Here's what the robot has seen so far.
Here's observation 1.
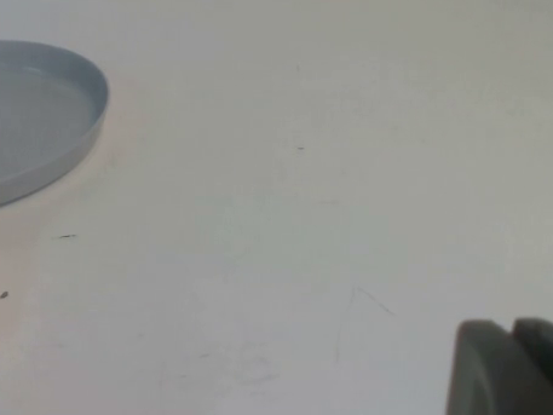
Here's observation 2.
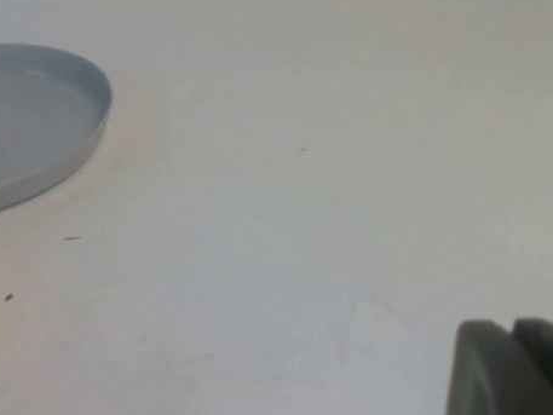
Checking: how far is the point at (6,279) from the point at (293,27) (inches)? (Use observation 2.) 13.5
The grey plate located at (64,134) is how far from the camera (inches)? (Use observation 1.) 17.9
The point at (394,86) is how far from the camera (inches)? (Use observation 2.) 20.4
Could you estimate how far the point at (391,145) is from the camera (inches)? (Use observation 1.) 17.9
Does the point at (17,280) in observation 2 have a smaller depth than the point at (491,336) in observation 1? no
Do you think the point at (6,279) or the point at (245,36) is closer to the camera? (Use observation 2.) point at (6,279)
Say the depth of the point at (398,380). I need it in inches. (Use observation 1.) 11.9
